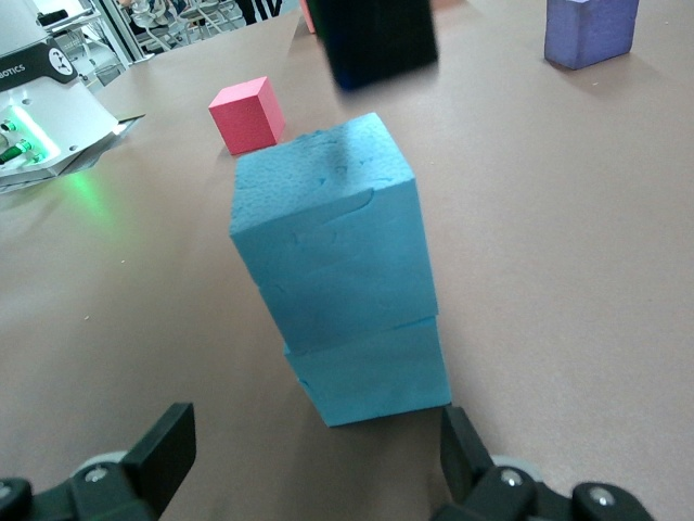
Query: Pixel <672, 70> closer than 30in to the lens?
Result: Yes
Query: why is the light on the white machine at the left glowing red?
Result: It's not red, that light is green.
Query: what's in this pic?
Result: Two light blue blocks, one on top of the other, in front of a robot gripper on a brownish table, with a few other coloured blocks around.
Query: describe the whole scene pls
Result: A black two-finger gripper is open at the bottom of the view, facing a pair of stacked light blue blocks on a brownish-grey table. A pink block sits just behind them, a purple one is at the top right, and a blurry dark block is at the top edge. On the left there's a white machine with a glowing green light, and chairs are visible in the background.
